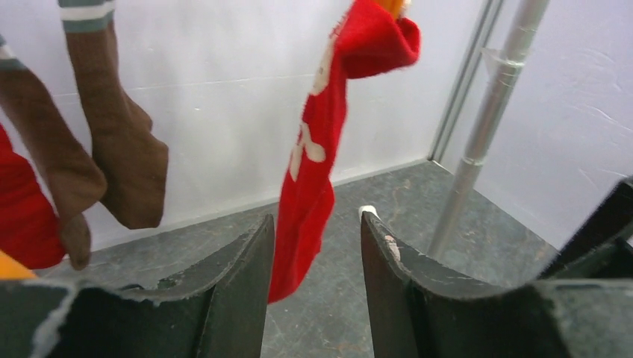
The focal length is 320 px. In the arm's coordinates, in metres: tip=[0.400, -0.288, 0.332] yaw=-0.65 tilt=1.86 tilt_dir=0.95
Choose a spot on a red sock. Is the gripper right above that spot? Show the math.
Red sock: at (29, 238)
Where the gripper would land: below the picture
Gap right in the picture: about -0.269 m
Gap up in the picture: about 0.116 m
Picture right, in the arm's axes = (cos(yaw), sin(yaw)) = (cos(-0.65), sin(-0.65)) = (0.796, -0.605)
Picture up, in the arm's axes = (-sin(yaw), cos(yaw)) = (0.605, 0.796)
Move = gap right * picture right + gap up * picture up = -0.269 * (0.796, -0.605) + 0.116 * (0.605, 0.796) = (-0.144, 0.255) m
Target = tip + move = (0.400, -0.288) + (-0.144, 0.255) = (0.256, -0.033) m
Length of the move = sqrt((-0.144)^2 + 0.255^2) = 0.293 m
Lined up (within 0.02 m)? 0.293 >= 0.02, so no
